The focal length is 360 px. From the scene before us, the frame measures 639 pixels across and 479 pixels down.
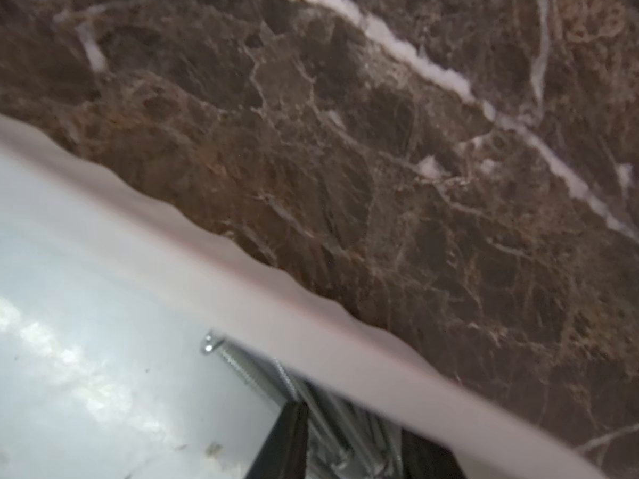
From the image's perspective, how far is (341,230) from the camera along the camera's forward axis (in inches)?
4.13

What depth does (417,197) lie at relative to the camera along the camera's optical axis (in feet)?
0.349

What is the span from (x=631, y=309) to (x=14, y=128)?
0.637 feet

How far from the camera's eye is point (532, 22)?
103mm

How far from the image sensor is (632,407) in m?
0.126

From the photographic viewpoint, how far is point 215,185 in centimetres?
9.9

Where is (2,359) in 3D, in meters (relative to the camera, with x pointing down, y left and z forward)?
(0.027, 0.077, 0.097)

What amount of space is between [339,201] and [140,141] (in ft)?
0.178

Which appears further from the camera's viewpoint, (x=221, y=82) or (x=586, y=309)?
(x=586, y=309)

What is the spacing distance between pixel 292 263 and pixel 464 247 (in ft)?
0.176

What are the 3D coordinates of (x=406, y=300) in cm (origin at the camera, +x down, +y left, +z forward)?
(1.7, -2.7, 11.0)

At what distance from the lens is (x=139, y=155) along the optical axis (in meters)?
0.096

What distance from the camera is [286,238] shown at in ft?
0.339

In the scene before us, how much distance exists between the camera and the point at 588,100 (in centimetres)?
10.9

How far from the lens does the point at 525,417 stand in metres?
0.121

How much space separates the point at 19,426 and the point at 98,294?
0.036 metres

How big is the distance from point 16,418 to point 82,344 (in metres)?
0.023

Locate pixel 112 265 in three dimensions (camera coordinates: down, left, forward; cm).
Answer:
(0.6, 5.2, 9.7)

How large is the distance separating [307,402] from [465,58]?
0.105 m
